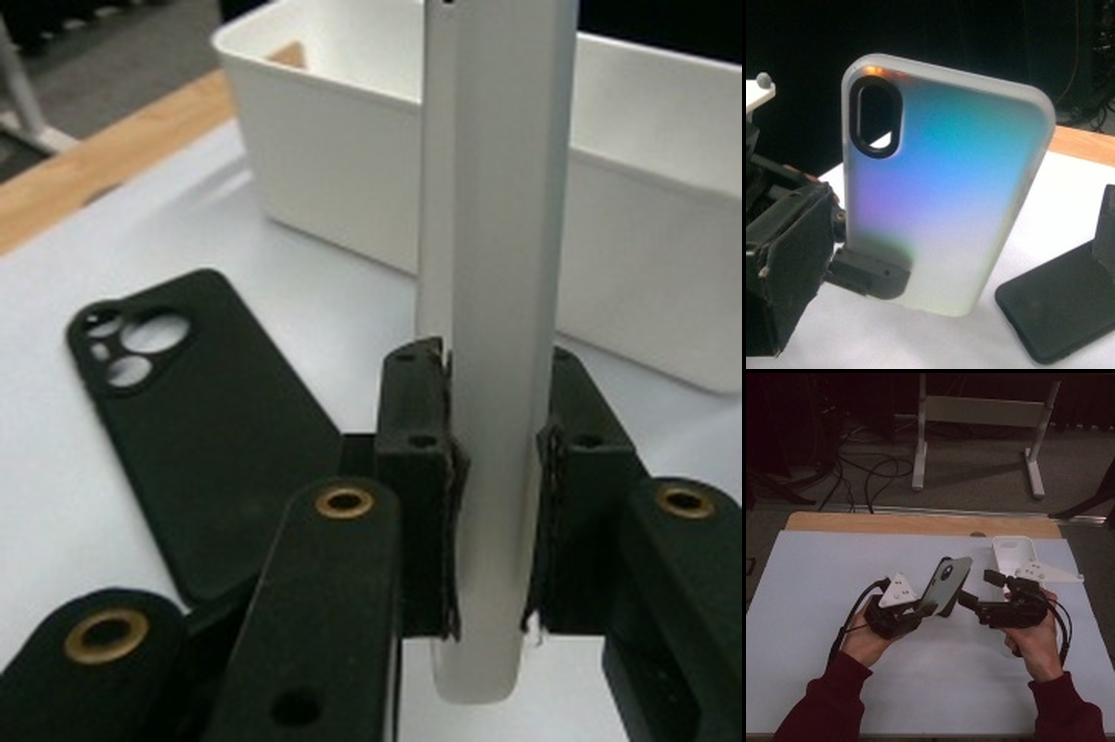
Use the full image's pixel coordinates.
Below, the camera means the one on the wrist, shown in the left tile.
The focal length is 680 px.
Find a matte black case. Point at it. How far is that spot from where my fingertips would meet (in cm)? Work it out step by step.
Where the fingertips would meet: pixel (469, 420), depth ≈ 11.4 cm
Matte black case: pixel (204, 422), depth ≈ 26.7 cm
Forward = object depth - fingertip depth = 26.7 - 11.4 = 15.3 cm
Right of the fingertips ≈ -9.1 cm
Down from the fingertips ≈ 1.1 cm
Total distance = sqrt(forward^2 + right^2 + down^2) = sqrt(15.3^2 + (-9.1)^2 + 1.1^2) = 17.8 cm
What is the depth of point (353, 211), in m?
0.32
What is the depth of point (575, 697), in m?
0.21
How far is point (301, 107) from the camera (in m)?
0.29
